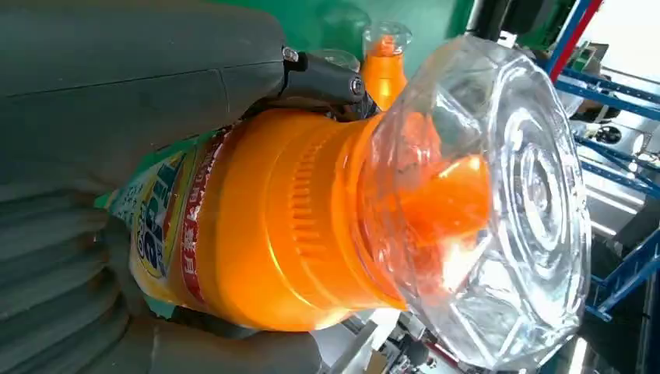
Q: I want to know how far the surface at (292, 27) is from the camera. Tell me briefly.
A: Somewhere near 345 mm.
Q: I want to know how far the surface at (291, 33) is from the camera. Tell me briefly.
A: Somewhere near 349 mm.
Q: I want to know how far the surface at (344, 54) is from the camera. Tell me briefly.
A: Somewhere near 389 mm.
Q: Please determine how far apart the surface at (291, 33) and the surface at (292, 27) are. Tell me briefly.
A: I get 6 mm.
